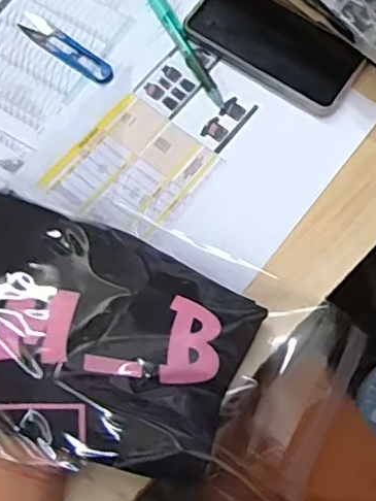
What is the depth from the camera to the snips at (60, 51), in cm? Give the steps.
Opposite edges: (19, 17), (111, 81)
Real size across the view ≈ 10.3 cm
Size in the image = sqrt((111 - 19)^2 + (81 - 17)^2) = 112 px
Focal length ≈ 600 px
Depth = focal length * real size / size in the image = 600 * 10.3 / 112 = 55.2 cm
